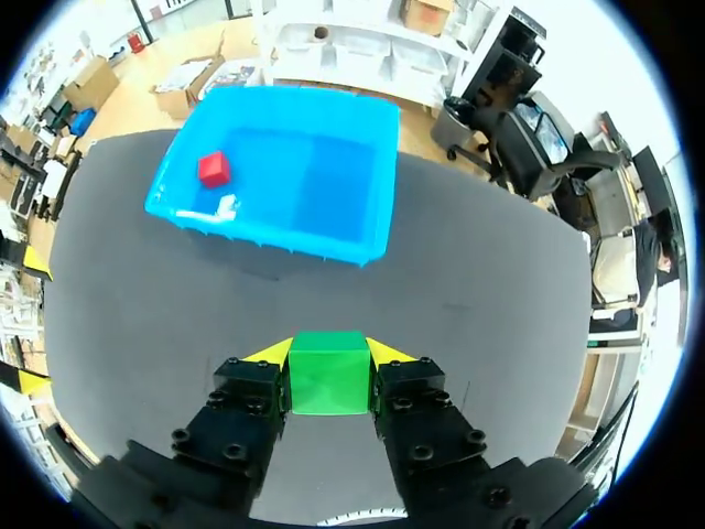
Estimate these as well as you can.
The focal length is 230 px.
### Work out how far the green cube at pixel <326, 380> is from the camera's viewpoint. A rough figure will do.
The green cube at pixel <326, 380> appears at a camera distance of 9 centimeters.

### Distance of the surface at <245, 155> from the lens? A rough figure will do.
From where the picture was taken, the surface at <245, 155> is about 25 centimeters away.

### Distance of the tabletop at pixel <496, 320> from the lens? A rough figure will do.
Looking through the camera, the tabletop at pixel <496, 320> is about 23 centimeters away.

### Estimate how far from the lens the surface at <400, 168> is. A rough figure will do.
Measured from the camera, the surface at <400, 168> is 26 centimeters away.

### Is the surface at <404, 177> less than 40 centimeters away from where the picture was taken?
Yes.

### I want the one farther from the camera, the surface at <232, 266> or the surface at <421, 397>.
For the surface at <232, 266> versus the surface at <421, 397>, the deeper object is the surface at <232, 266>.

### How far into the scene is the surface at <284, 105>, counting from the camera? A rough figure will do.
The surface at <284, 105> is at a depth of 22 centimeters.

